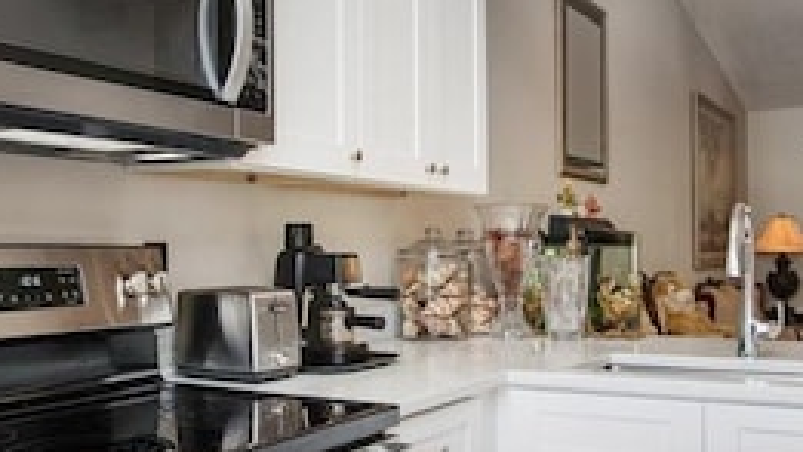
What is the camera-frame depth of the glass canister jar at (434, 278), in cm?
284.4
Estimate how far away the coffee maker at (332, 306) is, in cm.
221.3
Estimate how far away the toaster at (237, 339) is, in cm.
197.9
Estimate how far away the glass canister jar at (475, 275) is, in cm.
292.3
